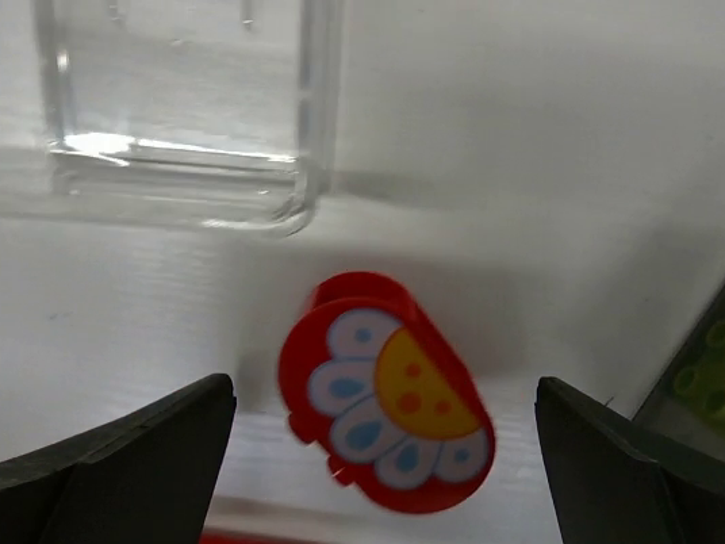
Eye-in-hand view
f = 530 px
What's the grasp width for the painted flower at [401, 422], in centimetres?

around 3.3 cm

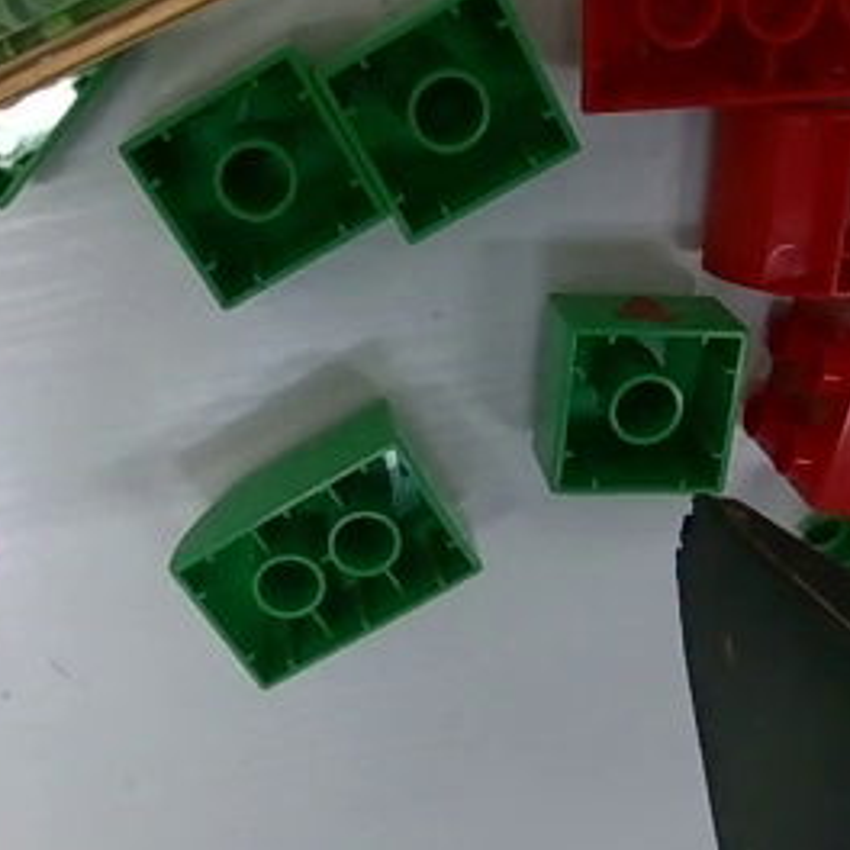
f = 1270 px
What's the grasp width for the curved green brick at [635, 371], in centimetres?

around 3.4 cm

